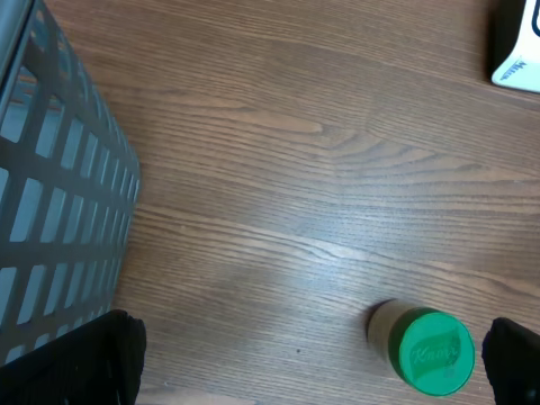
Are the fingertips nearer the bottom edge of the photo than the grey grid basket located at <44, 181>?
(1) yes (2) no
1
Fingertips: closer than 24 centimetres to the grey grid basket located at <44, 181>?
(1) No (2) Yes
2
